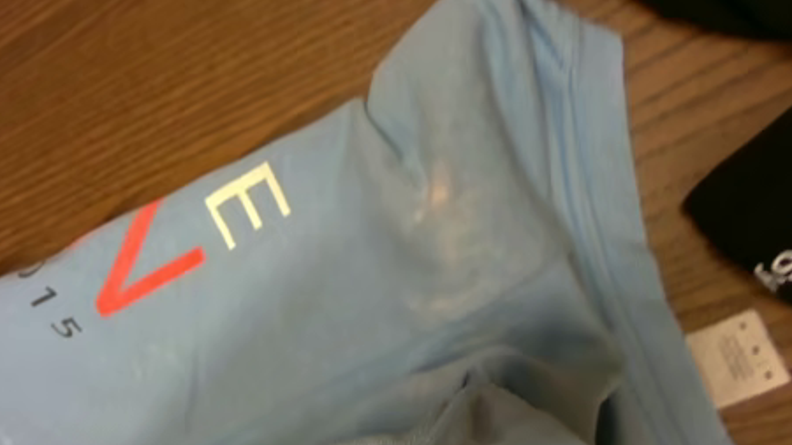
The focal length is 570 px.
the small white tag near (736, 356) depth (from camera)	189 mm
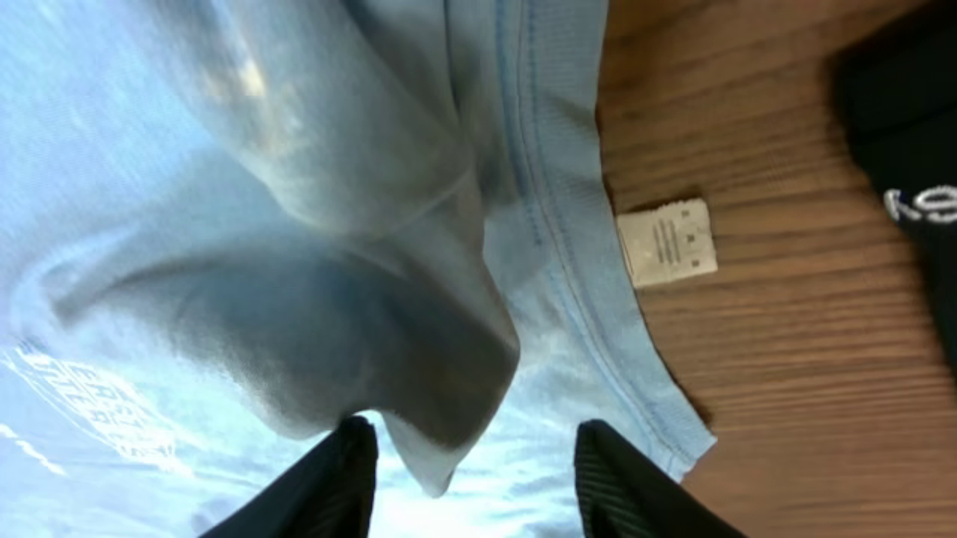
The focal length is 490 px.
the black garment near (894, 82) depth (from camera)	96 mm
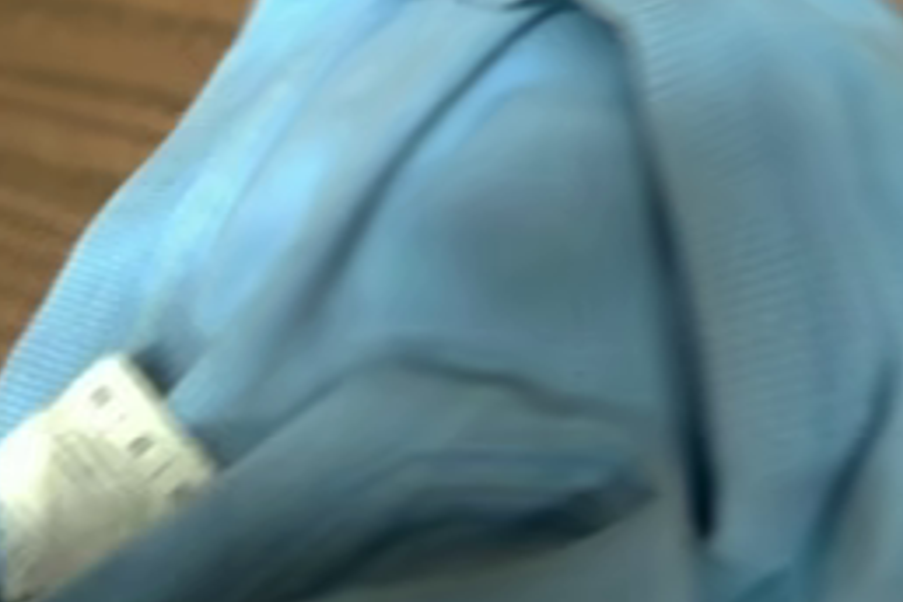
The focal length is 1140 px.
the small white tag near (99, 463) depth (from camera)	159 mm
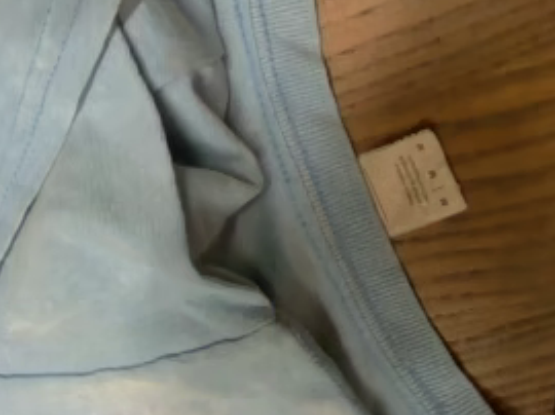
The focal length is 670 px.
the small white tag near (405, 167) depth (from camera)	197 mm
